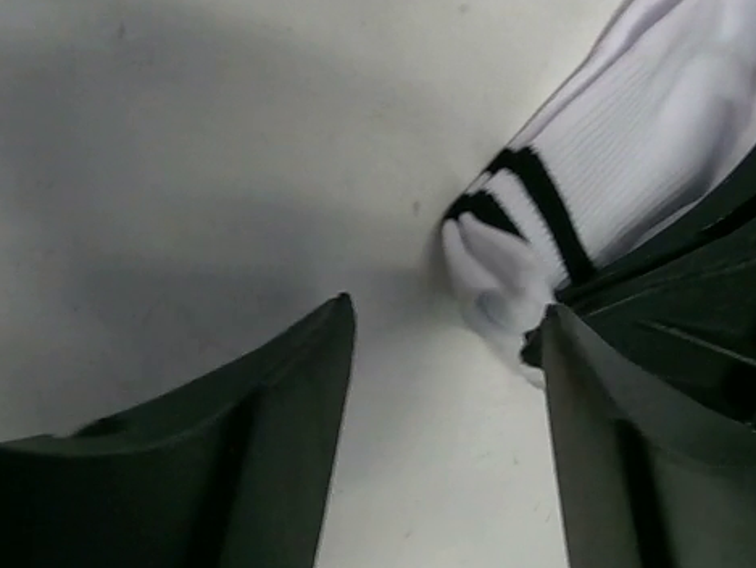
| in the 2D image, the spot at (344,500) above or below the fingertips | Below. |
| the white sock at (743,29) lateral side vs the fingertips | Right. |
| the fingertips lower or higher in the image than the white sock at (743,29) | Lower. |
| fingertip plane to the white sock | 0.139 metres. |
